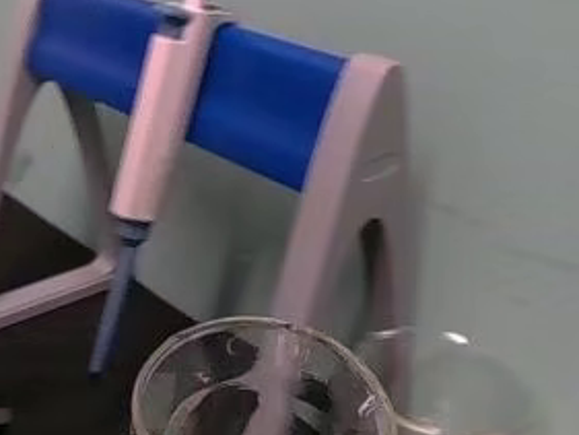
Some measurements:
From the camera, how far is the surface at (555, 355)? Give it in cm.
46 centimeters.
Find the real distance, not the image one, between the surface at (553, 279) and the surface at (557, 13). Give it in cm.
14 centimeters.
Is the surface at (159, 246) in excess of 100 centimeters from the lens?
No.
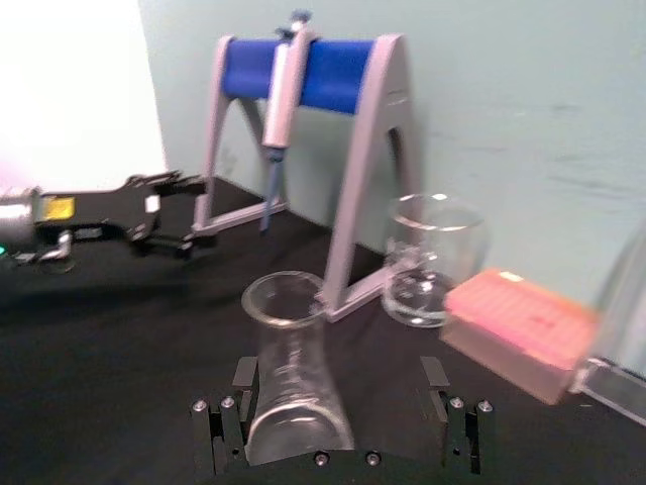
From the camera, how far is the surface at (232, 453)? Give it in cm.
12 centimeters.
Find the real distance, not the image one, between the surface at (162, 113) and the surface at (186, 460). Give it in cm.
93 centimeters.
Is the surface at (459, 343) in excess of 100 centimeters from the lens?
No.
